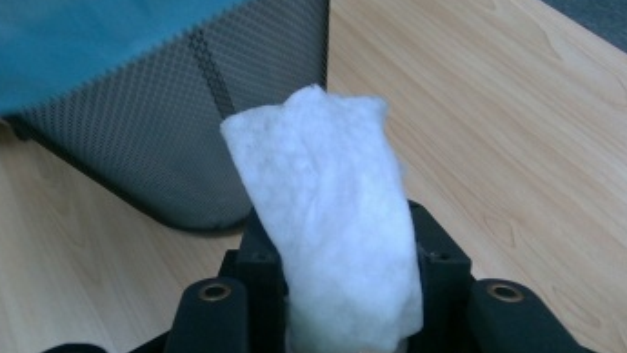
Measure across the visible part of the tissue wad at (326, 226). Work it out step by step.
Physical span ≈ 2.9 cm
Opposite edges: (274, 242), (406, 202)
Span in pixels = sqrt((406 - 274)^2 + (242 - 202)^2) = 138 px
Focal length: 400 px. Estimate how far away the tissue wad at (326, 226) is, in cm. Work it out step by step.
Depth = focal length * physical span / span in pixels = 400 * 2.9 / 138 = 8.4 cm
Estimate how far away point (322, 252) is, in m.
0.08
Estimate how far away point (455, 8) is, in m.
0.41
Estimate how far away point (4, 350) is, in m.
0.32
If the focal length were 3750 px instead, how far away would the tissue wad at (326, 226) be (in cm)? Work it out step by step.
Depth = focal length * physical span / span in pixels = 3750 * 2.9 / 138 = 78.8 cm
